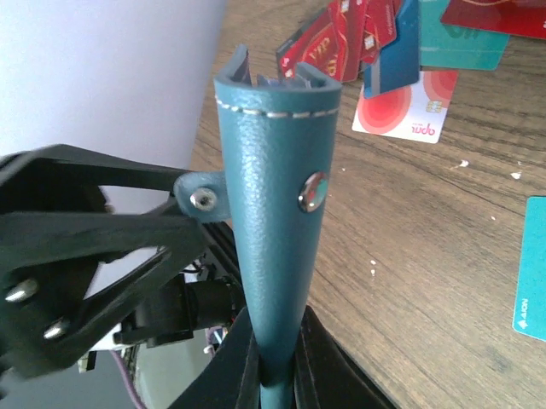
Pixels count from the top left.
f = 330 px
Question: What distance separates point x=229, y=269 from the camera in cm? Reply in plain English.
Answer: 47.8 cm, roughly.

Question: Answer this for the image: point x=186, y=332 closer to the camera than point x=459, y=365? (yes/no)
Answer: No

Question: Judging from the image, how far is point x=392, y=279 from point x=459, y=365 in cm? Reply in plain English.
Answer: It comes to 7.4 cm.

